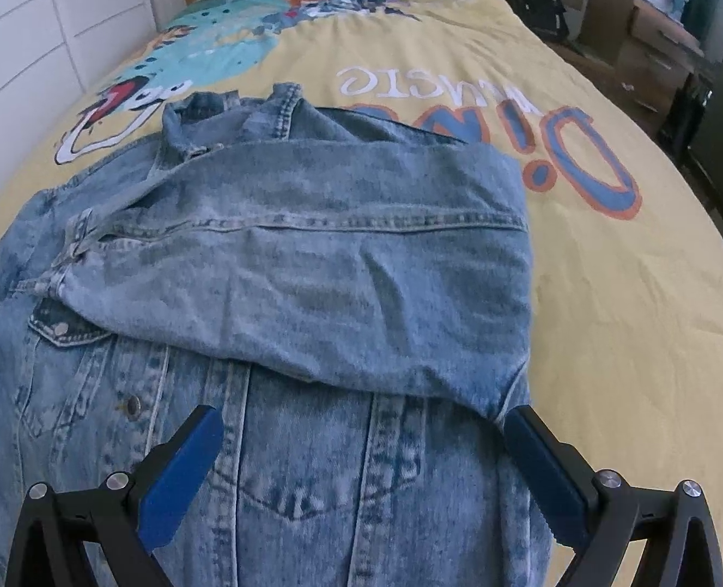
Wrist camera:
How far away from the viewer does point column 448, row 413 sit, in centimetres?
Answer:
Roughly 16.6 centimetres.
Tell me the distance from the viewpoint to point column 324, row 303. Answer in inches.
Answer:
Roughly 7.7 inches.
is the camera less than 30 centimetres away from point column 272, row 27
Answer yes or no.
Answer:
No.
